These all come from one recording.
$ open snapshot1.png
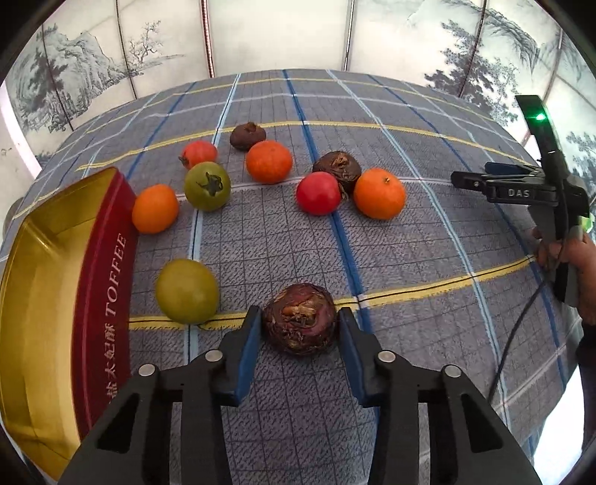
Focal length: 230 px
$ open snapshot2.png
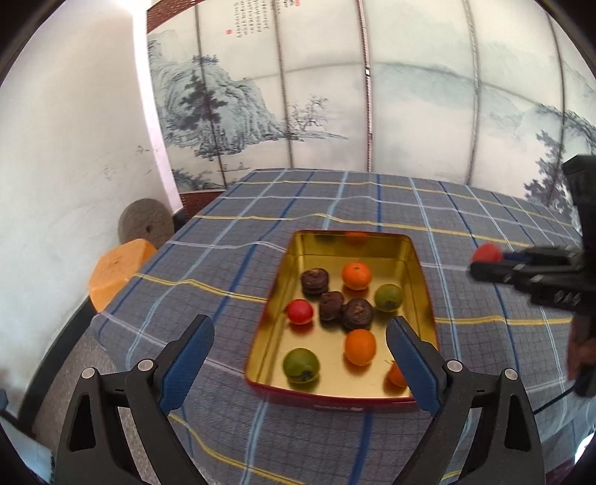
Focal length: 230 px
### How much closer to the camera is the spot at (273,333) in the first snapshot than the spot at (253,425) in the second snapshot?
2.7 in

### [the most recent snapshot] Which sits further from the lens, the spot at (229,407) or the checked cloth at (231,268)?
the checked cloth at (231,268)

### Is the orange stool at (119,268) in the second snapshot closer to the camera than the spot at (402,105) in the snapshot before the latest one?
nope

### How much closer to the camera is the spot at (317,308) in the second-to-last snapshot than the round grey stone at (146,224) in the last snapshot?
49.8 in

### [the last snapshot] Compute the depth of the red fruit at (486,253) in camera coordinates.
6.1 in

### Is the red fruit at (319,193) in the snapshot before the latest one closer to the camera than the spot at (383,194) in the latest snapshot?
yep

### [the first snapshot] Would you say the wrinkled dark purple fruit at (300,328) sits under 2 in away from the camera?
nope

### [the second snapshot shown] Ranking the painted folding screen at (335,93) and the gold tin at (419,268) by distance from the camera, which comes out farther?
the painted folding screen

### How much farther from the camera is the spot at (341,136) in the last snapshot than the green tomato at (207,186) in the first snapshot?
32.8 in

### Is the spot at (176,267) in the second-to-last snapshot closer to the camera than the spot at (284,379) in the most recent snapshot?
yep

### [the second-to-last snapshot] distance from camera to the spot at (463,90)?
22.6 in

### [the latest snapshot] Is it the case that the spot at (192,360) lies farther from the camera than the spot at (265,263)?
nope

